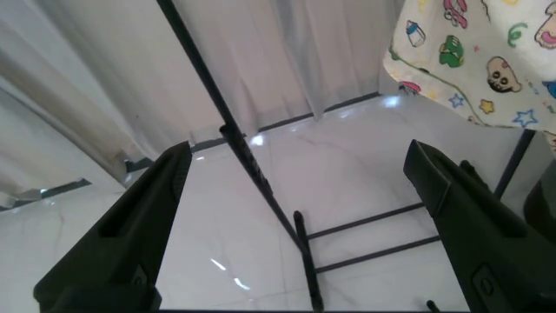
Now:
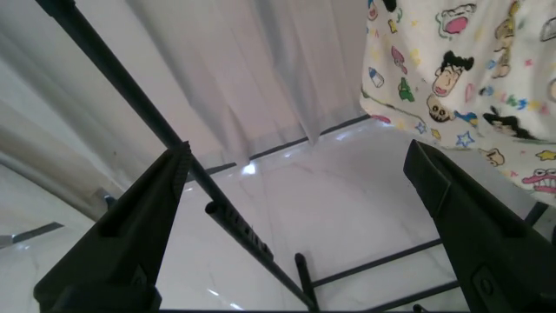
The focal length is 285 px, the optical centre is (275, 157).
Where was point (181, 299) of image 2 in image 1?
[189, 247]
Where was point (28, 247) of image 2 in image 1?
[54, 203]
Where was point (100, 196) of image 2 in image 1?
[120, 160]
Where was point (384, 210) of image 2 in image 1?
[377, 177]
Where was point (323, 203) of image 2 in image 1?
[323, 170]
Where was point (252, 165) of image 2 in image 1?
[260, 137]
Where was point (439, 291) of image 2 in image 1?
[419, 245]
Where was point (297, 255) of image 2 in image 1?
[296, 212]
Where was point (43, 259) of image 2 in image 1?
[68, 212]
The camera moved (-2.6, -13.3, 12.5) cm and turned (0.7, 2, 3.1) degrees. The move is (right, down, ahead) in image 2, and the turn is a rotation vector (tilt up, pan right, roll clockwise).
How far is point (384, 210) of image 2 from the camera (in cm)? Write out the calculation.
Same point in image 1: (377, 177)
Lens distortion: small
Corrected for the turn = (377, 177) rotated by (-0.7, -2, -3.1) degrees = (367, 175)
Disparity in y = 175 - 210 = -35 px
Pixels from centre = 175 - 157 = 18 px
Depth = (focal length * move down - pixels from centre * move ahead) / disparity = (285 * (-13.3) - 18 * 12.5) / (-35) = (-3790.5 - 225) / (-35) = -4015.5 / (-35) = 114.7 cm
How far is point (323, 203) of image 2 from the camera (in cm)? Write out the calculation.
Same point in image 1: (323, 170)
Lens distortion: small
Corrected for the turn = (323, 170) rotated by (-0.7, -2, -3.1) degrees = (314, 171)
Disparity in y = 171 - 203 = -32 px
Pixels from centre = 171 - 157 = 14 px
Depth = (focal length * move down - pixels from centre * move ahead) / disparity = (285 * (-13.3) - 14 * 12.5) / (-32) = (-3790.5 - 175) / (-32) = -3965.5 / (-32) = 123.9 cm
